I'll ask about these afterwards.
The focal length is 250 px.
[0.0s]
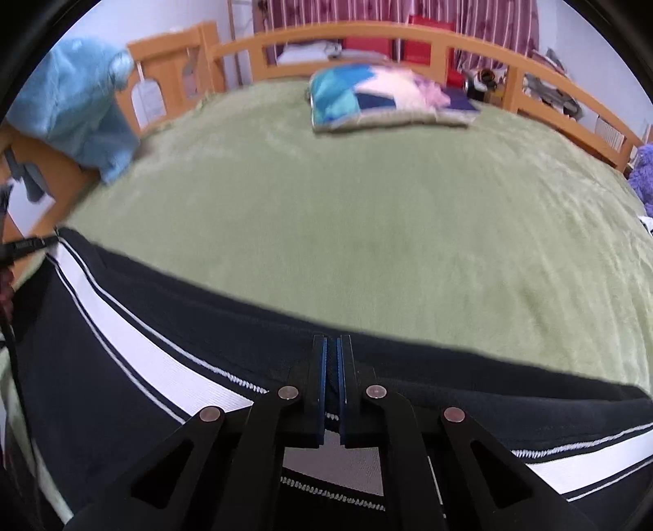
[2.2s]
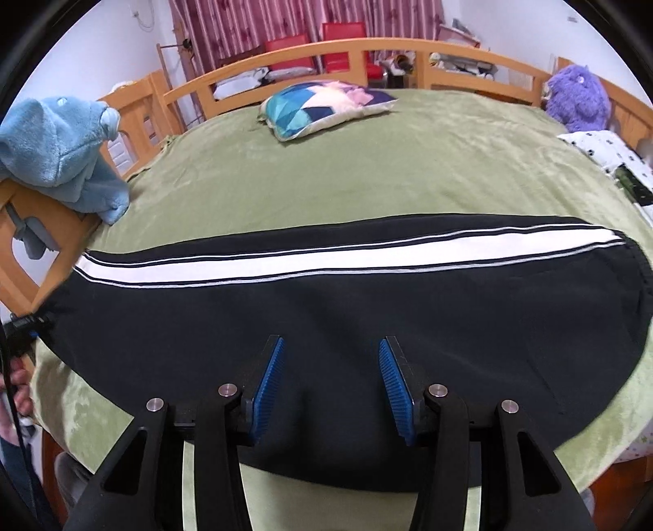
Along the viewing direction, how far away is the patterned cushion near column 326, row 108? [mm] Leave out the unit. 520
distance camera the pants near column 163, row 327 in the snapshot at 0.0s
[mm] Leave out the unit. 156
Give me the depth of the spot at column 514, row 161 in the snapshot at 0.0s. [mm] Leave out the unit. 341
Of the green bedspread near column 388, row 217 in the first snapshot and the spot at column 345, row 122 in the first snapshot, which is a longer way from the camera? spot at column 345, row 122 in the first snapshot
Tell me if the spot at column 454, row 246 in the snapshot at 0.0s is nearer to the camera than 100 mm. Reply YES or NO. NO
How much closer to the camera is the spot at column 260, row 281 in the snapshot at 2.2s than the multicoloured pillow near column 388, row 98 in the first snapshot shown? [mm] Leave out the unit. 96
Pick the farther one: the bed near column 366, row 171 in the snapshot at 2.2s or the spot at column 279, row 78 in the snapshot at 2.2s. spot at column 279, row 78 in the snapshot at 2.2s
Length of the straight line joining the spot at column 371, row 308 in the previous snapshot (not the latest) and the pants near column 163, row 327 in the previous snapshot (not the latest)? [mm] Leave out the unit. 156
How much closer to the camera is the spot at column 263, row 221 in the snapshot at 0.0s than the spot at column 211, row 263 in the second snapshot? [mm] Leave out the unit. 45
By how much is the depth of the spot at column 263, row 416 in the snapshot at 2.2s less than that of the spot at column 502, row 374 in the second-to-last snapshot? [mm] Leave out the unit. 49
